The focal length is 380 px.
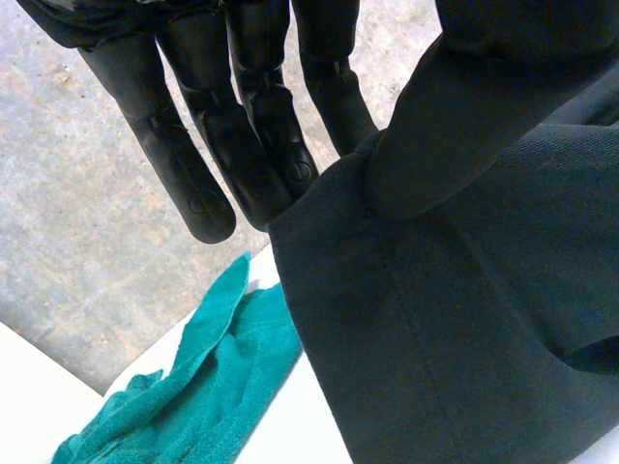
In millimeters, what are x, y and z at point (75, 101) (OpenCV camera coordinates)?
(-353, -203, 567)

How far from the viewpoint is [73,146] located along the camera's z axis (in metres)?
0.578

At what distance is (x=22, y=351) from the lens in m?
0.591

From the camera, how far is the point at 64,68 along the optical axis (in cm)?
55.4

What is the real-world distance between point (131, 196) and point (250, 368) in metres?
0.385

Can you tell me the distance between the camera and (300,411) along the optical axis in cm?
32.8

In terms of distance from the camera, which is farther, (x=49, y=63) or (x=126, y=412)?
(x=49, y=63)

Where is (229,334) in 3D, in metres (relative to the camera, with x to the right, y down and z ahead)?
(-0.099, 0.123, 0.466)

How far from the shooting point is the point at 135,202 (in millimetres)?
624

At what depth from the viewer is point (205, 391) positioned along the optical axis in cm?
40.4

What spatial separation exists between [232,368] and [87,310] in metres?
0.379

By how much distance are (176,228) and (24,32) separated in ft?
1.136

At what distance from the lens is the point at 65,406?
1.946 ft

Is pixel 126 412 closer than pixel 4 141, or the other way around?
pixel 126 412

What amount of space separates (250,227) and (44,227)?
1.060 ft

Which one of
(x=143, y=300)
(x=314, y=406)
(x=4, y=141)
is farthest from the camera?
(x=143, y=300)

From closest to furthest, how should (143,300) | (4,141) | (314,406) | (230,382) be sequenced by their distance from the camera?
1. (314,406)
2. (230,382)
3. (4,141)
4. (143,300)

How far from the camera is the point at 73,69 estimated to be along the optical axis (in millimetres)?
558

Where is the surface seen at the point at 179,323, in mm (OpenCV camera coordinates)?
(-236, 159, 684)

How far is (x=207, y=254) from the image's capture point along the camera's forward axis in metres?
0.683

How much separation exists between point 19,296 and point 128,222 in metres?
0.197

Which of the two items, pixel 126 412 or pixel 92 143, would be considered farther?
pixel 92 143

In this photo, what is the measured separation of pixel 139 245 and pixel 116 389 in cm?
24.3
